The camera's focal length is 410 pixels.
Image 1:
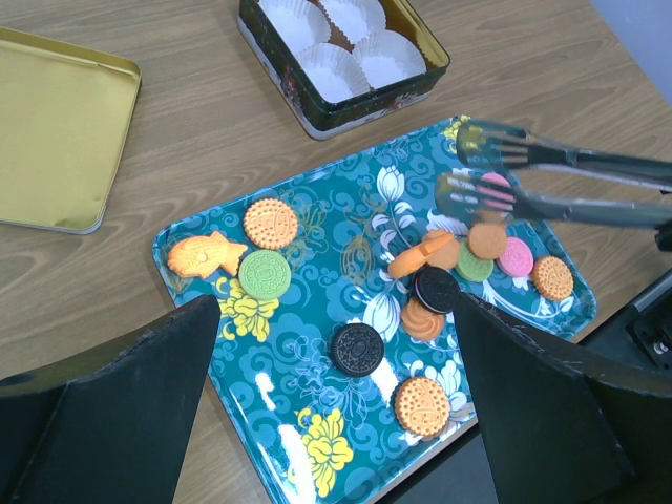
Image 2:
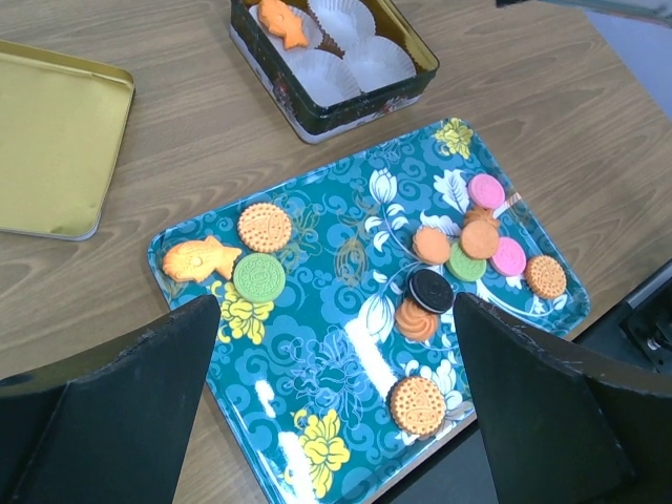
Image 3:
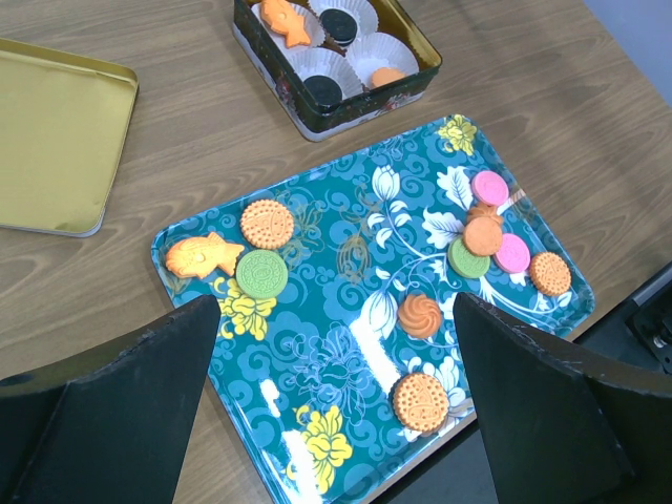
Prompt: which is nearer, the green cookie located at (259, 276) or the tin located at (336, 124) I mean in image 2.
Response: the green cookie

